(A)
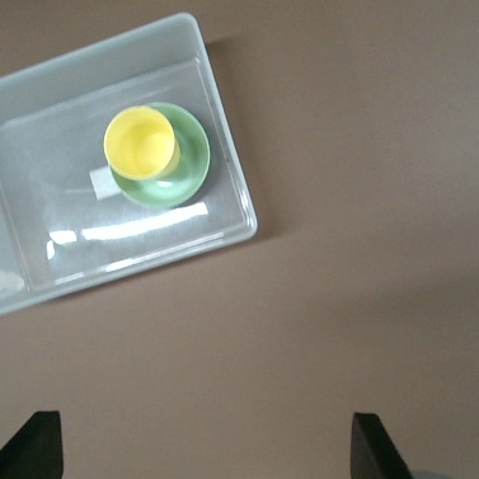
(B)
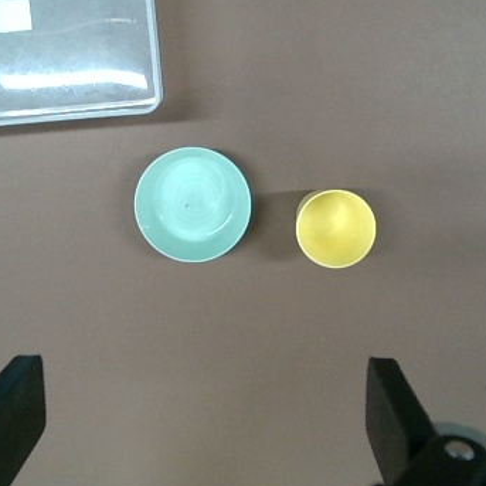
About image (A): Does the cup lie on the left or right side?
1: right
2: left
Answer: 2
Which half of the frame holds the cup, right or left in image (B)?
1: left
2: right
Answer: 2
